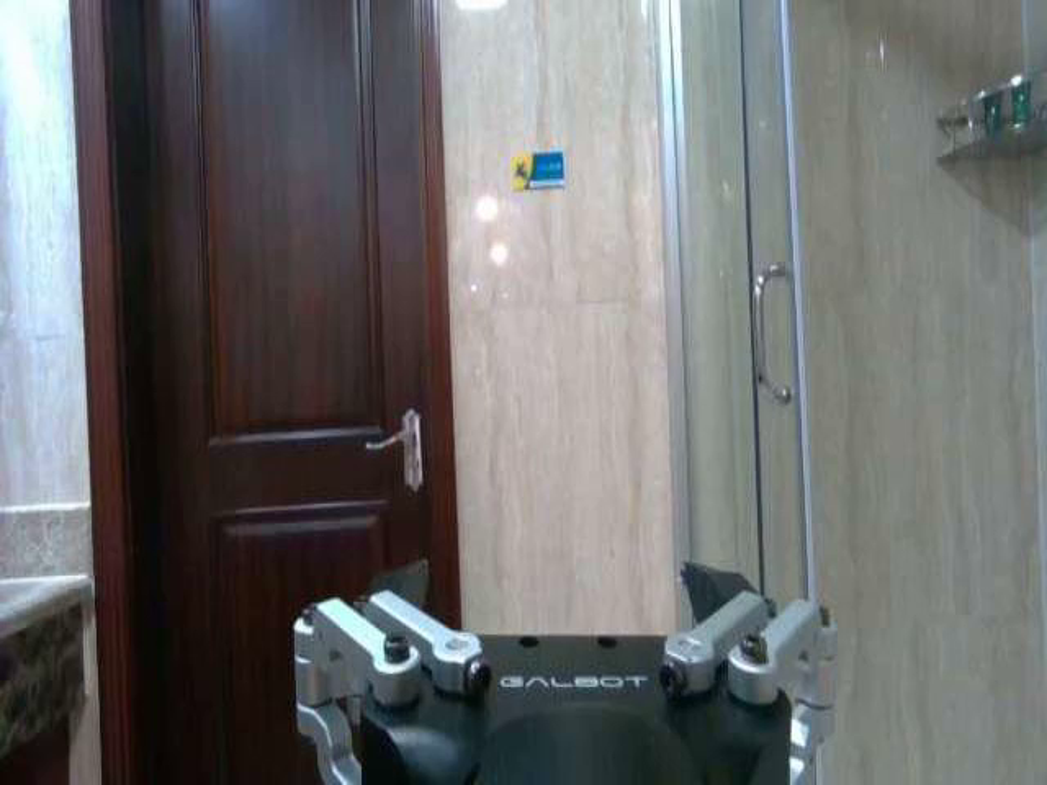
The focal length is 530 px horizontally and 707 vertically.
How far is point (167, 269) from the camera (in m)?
1.28
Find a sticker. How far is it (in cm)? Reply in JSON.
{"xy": [535, 170], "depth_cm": 123.4}
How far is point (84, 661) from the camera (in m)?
1.17
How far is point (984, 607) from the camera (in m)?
1.25
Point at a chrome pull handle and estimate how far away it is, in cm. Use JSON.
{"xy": [779, 391], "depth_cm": 81.2}
